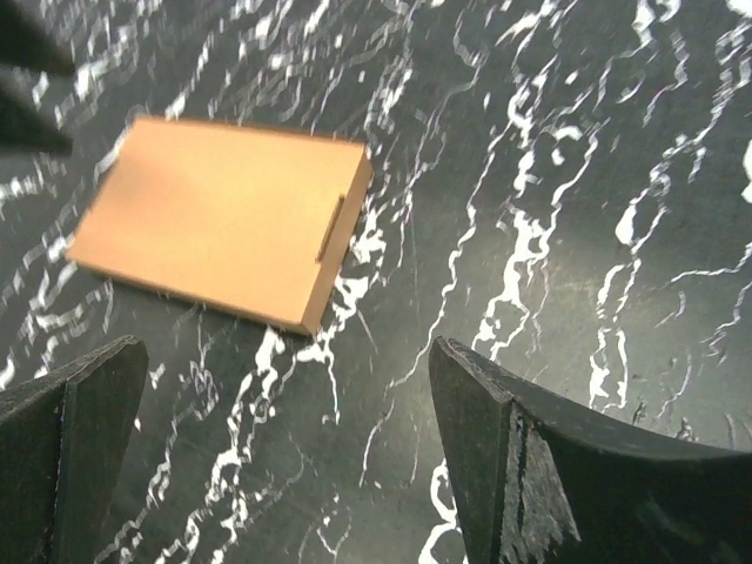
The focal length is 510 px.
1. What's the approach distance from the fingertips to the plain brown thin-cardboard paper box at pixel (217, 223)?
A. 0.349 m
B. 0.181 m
B. 0.181 m
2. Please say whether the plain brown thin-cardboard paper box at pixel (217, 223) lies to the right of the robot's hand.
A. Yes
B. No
B. No
